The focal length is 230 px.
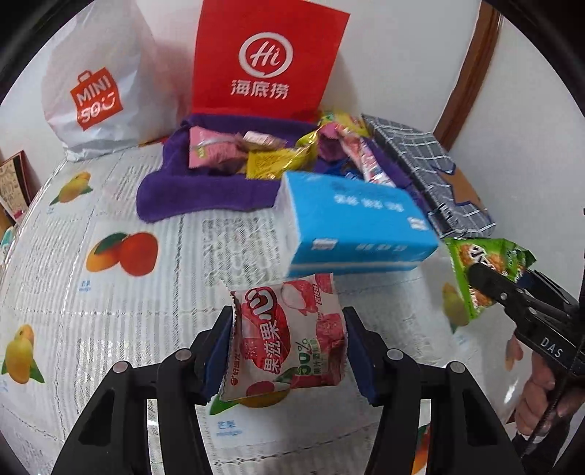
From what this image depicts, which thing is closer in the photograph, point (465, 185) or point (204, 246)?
point (204, 246)

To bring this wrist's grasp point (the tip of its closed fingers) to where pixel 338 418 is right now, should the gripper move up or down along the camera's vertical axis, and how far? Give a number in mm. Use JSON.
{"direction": "down", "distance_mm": 86}

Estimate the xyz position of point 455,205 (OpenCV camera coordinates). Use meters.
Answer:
(0.337, -0.097, 0.354)

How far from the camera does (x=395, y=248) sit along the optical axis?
0.183m

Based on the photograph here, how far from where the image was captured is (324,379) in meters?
0.098

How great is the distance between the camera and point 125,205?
20.8 centimetres

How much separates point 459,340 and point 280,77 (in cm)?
45.4

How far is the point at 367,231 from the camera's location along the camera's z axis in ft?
0.574

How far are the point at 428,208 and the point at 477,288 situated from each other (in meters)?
0.236

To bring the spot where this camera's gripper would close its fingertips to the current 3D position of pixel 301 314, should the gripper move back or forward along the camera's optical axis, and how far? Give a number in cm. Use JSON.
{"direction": "back", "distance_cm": 2.2}

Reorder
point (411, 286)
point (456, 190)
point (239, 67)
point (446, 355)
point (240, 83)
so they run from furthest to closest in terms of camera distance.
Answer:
point (456, 190) > point (240, 83) > point (239, 67) > point (411, 286) > point (446, 355)

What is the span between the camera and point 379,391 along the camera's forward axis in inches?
2.44

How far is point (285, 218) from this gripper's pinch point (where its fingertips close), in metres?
0.095

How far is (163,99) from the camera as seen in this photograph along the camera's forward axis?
25.7cm

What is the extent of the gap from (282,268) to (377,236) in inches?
3.43

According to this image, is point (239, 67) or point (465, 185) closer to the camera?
point (239, 67)

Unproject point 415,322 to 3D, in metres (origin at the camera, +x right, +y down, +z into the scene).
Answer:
(0.131, 0.070, 0.197)

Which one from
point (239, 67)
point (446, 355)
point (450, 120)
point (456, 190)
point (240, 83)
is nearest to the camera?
point (446, 355)

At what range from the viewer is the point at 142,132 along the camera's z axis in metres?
0.273

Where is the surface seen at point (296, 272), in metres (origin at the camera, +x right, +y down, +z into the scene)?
(0.007, 0.016, 0.193)

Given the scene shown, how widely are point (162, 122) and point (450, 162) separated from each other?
647 mm

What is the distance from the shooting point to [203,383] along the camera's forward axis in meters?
0.065

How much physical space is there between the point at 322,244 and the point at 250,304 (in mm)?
76

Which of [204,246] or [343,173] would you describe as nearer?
[204,246]

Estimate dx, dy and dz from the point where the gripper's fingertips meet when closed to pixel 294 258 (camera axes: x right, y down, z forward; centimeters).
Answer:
(0.5, -3.1, 4.4)

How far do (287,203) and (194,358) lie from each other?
14.6 centimetres

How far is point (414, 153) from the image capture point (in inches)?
16.83
